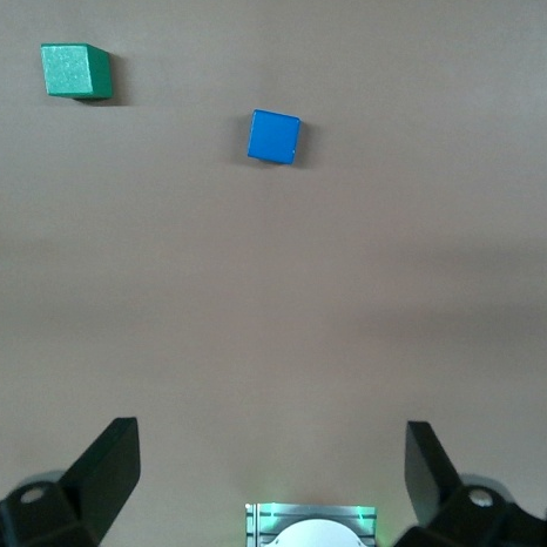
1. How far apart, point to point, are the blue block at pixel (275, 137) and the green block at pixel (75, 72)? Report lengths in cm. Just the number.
21.6
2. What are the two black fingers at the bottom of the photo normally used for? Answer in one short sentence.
They are normally used for gripping and holding objects.
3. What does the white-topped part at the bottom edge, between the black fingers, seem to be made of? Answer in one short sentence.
It's hard to tell for sure, but its shiny surround looks like metal or clear plastic.
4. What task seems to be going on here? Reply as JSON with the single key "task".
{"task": "picking up or moving small blocks with a robot gripper"}
